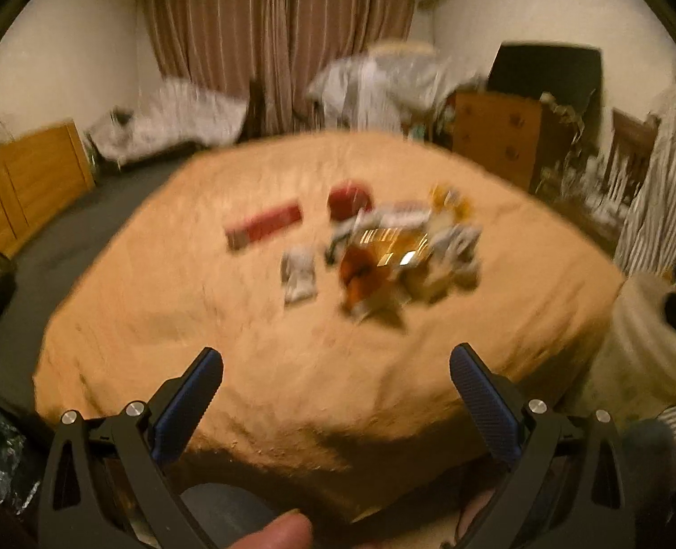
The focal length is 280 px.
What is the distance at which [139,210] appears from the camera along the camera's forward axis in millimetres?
657

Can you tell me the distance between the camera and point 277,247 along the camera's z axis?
0.41m

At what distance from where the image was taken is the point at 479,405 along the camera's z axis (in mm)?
81

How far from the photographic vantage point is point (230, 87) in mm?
1927

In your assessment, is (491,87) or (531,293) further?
(491,87)

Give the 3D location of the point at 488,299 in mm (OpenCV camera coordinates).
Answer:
(183, 30, 297)

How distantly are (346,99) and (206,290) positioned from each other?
2.03 meters

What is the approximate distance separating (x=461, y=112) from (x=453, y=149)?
0.940 ft

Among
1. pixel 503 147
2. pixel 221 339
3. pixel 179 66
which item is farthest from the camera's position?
pixel 179 66

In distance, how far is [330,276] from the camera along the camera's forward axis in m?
0.35

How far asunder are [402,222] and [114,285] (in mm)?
501

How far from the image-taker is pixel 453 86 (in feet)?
5.11

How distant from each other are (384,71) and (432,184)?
1624 mm

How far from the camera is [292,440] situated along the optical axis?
205mm

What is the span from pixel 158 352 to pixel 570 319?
1.677 feet

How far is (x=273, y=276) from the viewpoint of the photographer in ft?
1.16

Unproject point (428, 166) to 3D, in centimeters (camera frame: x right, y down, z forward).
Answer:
(27.3, -32.4, 75.2)

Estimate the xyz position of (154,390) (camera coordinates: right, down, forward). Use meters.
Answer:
(-0.187, 0.118, 0.215)

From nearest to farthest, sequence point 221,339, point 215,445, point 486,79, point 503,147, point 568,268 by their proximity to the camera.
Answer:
point 215,445, point 221,339, point 568,268, point 503,147, point 486,79

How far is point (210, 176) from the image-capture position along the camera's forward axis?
0.84 m

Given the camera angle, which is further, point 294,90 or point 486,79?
point 294,90

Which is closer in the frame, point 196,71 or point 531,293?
point 531,293

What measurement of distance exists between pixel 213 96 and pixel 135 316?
7.923ft
